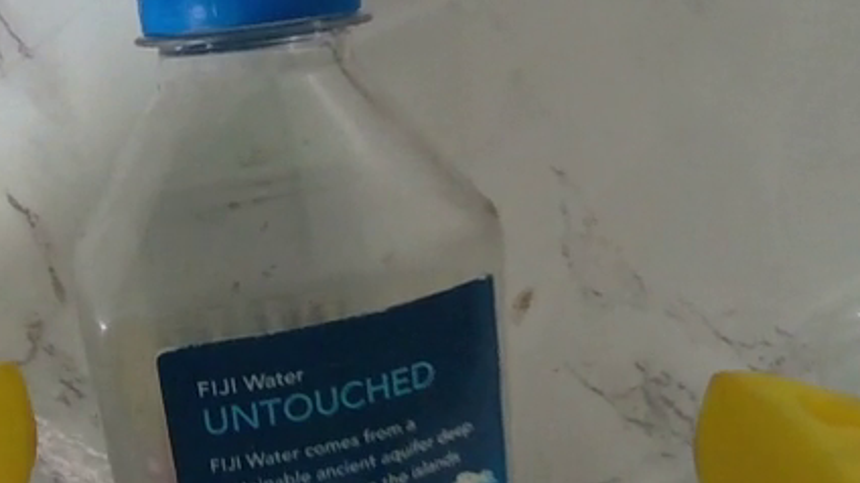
Question: Does hugging the left side of the frame give less or more clearance from the blue-labelled bottle at pixel (289, 268) than hugging the right side?
Answer: less

Question: Suppose the image is cut down the middle and the two halves trade places. Would the blue-labelled bottle at pixel (289, 268) then sit in the right-hand half?
Answer: yes

